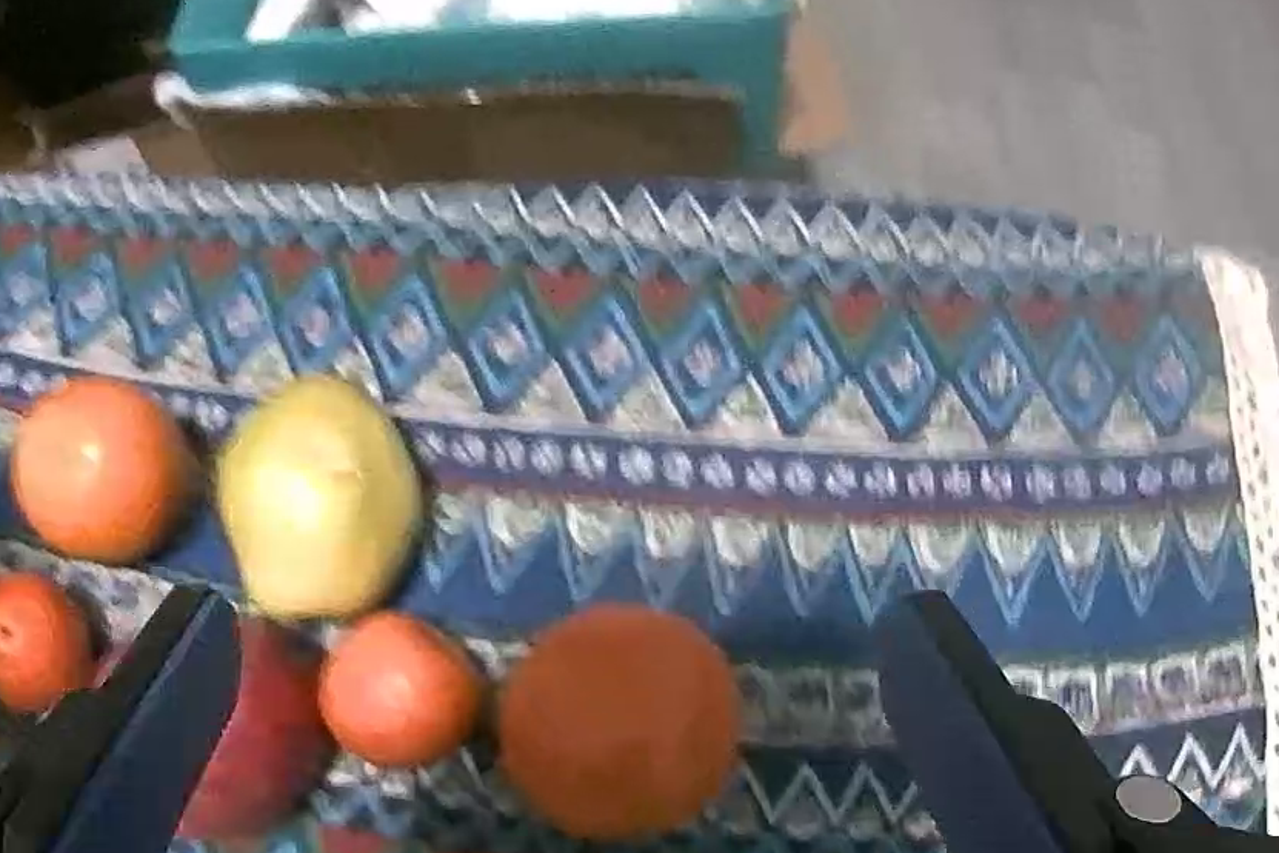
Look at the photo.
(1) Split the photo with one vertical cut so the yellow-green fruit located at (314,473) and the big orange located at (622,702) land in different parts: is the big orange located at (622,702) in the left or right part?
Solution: Right
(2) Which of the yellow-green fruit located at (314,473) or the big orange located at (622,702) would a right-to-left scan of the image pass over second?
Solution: The yellow-green fruit
